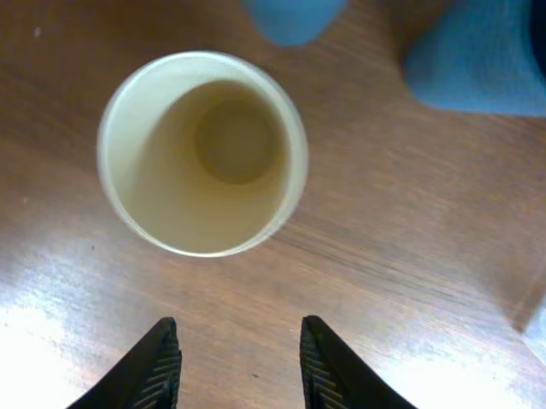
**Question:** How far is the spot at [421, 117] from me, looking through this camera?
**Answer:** About 31.7cm

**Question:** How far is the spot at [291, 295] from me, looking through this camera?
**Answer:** About 35.5cm

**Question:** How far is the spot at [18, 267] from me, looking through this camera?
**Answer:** About 36.1cm

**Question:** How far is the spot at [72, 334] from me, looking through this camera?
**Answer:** About 37.5cm

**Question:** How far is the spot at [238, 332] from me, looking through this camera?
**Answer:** About 36.6cm

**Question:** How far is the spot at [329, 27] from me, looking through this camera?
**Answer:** About 30.5cm

